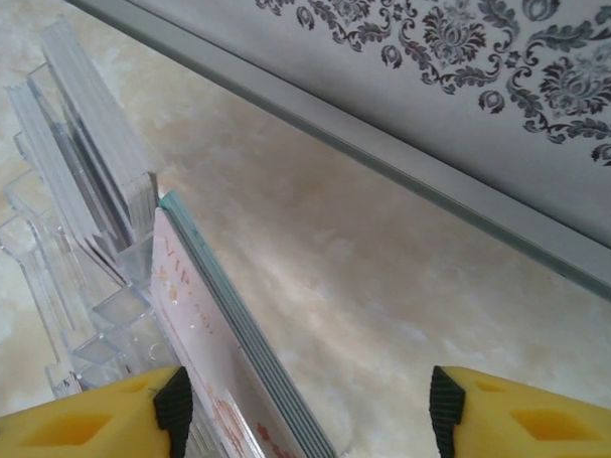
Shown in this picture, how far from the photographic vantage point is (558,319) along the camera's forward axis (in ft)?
0.649

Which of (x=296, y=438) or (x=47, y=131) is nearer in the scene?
(x=296, y=438)

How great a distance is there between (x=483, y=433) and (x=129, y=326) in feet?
0.667

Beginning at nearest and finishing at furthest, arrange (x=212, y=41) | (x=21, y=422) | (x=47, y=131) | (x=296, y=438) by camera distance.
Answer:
(x=21, y=422), (x=296, y=438), (x=47, y=131), (x=212, y=41)

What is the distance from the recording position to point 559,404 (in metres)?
0.069

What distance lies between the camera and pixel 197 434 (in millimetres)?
193

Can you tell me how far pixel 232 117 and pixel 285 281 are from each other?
121 mm

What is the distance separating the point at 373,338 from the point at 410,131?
0.435 ft

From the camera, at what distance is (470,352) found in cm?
19.6

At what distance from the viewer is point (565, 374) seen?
0.616 feet

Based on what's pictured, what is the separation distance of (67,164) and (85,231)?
3.2 cm

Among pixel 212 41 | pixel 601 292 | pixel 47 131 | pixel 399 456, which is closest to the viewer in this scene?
pixel 47 131

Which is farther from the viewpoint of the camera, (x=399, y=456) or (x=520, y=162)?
(x=520, y=162)

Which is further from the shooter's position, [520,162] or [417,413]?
[520,162]

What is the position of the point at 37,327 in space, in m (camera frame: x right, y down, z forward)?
(-0.155, 0.057, 0.227)

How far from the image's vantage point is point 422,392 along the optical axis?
0.192m

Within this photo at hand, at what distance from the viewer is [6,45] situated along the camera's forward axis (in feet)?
1.055

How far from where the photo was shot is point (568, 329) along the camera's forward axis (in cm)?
19.5

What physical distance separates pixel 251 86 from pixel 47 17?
19.5 cm

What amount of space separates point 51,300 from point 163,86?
16.1 cm

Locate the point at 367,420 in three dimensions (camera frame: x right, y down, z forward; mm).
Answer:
(30, 93, 190)

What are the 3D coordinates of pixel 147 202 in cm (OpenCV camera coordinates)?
(-4.9, -0.8, 12.2)

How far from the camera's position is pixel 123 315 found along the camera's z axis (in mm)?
224
